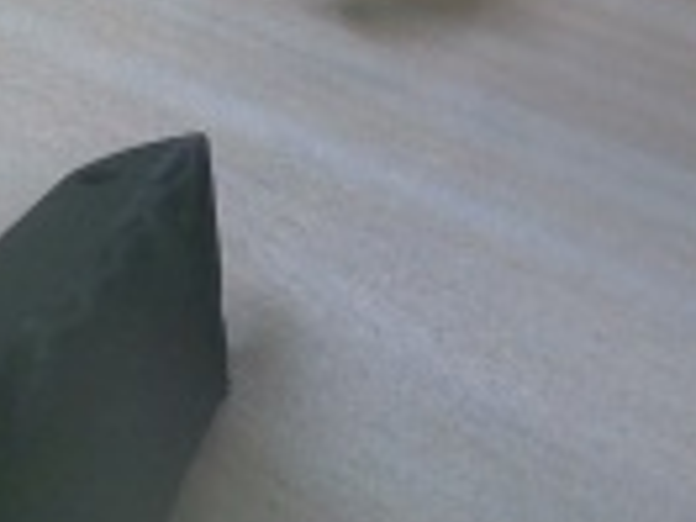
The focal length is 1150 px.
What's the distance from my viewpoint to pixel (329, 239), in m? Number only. 0.113
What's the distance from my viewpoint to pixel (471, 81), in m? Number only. 0.117
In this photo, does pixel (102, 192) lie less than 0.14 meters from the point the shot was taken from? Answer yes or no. yes
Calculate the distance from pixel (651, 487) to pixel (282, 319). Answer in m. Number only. 0.037
